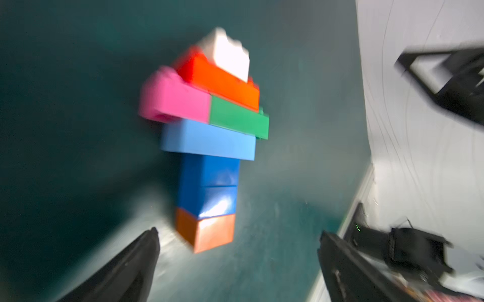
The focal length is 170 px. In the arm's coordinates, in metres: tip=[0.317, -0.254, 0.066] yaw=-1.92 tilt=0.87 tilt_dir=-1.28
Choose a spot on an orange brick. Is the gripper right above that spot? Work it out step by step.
Orange brick: pixel (209, 233)
Where the gripper would land: (216, 228)
Offset right in the picture ≈ -0.005 m
Offset up in the picture ≈ -0.002 m
Picture right, in the arm's axes = (cos(yaw), sin(yaw)) = (cos(-1.92), sin(-1.92)) = (-0.342, -0.940)
Picture up, in the arm's axes = (-sin(yaw), cos(yaw)) = (0.940, -0.342)
Move = offset right × picture right + offset up × picture up = -0.005 × (-0.342, -0.940) + (-0.002) × (0.940, -0.342) = (0.000, 0.005) m
Target = tip + move = (0.317, -0.254) + (0.000, 0.005) = (0.317, -0.249) m
Length of the move = √(0.000² + 0.005²) = 0.005 m
Lined up (within 0.02 m)? 0.005 < 0.02, so yes
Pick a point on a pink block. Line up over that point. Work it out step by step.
Pink block: pixel (172, 101)
Where the gripper would land: (216, 228)
Offset right in the picture ≈ -0.031 m
Offset up in the picture ≈ 0.073 m
Picture right, in the arm's axes = (cos(yaw), sin(yaw)) = (cos(-1.92), sin(-1.92)) = (-0.342, -0.940)
Picture up, in the arm's axes = (-sin(yaw), cos(yaw)) = (0.940, -0.342)
Move = offset right × picture right + offset up × picture up = -0.031 × (-0.342, -0.940) + 0.073 × (0.940, -0.342) = (0.079, 0.004) m
Target = tip + move = (0.317, -0.254) + (0.079, 0.004) = (0.396, -0.250) m
Length of the move = √(0.079² + 0.004²) = 0.079 m
Lined up to begin with (within 0.02 m)? 0.079 ≥ 0.02, so no
